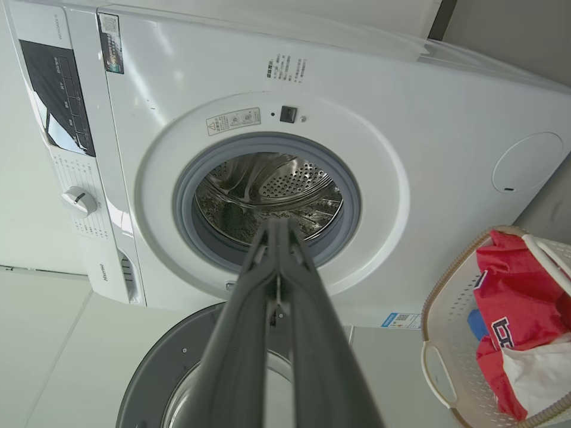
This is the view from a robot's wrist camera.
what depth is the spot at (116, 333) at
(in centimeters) 105.0 centimeters.
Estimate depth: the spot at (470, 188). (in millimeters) 488 millimeters.
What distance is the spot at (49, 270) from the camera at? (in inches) 49.7 inches.
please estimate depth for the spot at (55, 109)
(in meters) 0.388 meters.
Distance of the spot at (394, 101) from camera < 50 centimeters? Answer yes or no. Yes.
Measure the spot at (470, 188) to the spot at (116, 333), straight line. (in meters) 1.184 meters.
